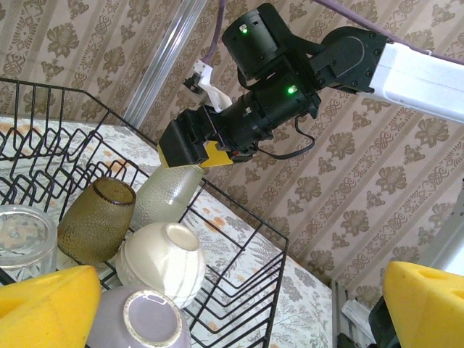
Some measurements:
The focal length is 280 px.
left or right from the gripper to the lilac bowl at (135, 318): left
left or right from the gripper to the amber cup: left
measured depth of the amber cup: 299 mm
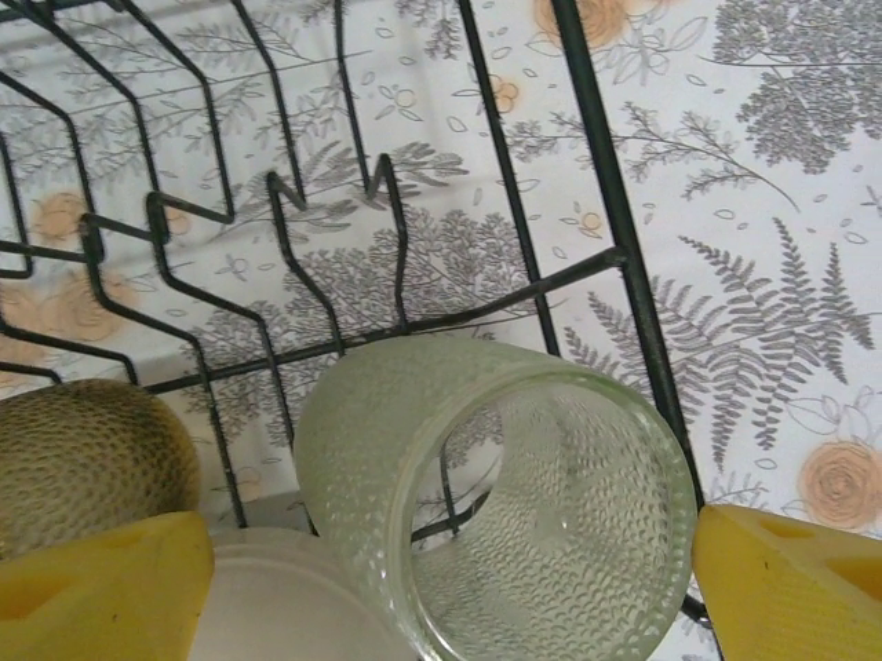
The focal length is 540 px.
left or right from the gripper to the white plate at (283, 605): left
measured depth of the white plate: 163 mm
